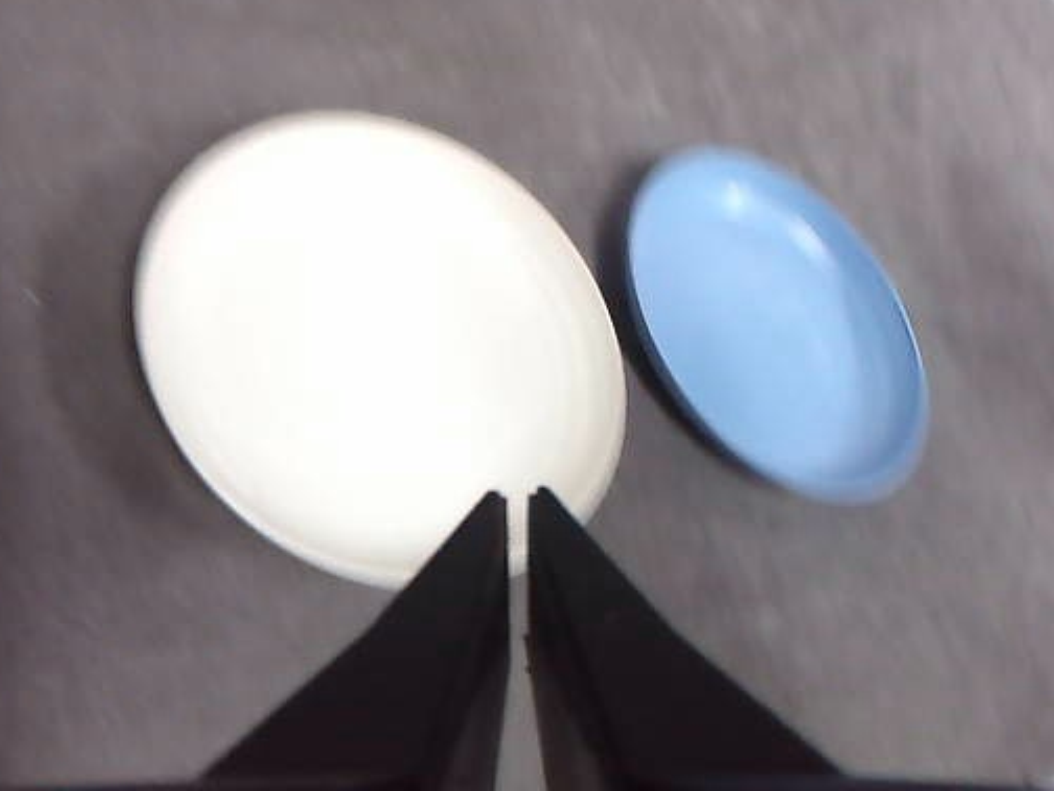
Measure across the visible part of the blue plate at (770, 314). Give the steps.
True size: about 20.2 cm
Edge pixels: (652, 172), (900, 482)
Apparent size = sqrt((900 - 652)^2 + (482 - 172)^2) = 397 px
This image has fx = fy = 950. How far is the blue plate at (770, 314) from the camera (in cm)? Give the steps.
Depth = focal length * true size / apparent size = 950 * 20.2 / 397 = 48.3 cm
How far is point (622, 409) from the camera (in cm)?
42.3
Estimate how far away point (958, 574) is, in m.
0.51
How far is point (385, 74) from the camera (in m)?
0.47
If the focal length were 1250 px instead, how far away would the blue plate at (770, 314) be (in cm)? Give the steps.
Depth = focal length * true size / apparent size = 1250 * 20.2 / 397 = 63.6 cm
